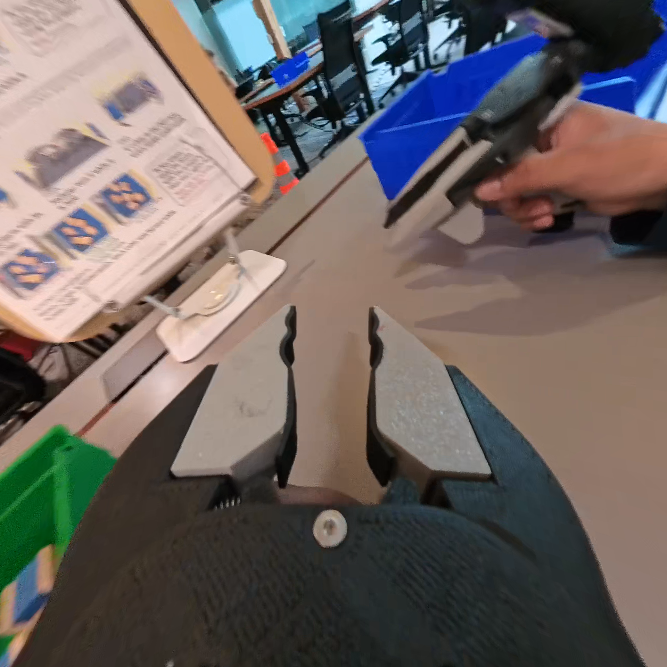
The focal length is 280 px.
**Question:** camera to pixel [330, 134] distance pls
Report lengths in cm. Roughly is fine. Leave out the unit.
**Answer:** 365

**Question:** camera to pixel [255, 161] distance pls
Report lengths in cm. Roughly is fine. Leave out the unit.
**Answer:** 36

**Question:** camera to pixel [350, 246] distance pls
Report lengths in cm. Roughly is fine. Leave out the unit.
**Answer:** 42

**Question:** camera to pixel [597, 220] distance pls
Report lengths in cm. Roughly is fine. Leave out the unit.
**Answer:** 27

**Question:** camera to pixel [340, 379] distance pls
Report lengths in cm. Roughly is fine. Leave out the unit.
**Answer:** 28

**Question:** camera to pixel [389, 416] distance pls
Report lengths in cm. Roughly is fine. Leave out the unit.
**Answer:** 8

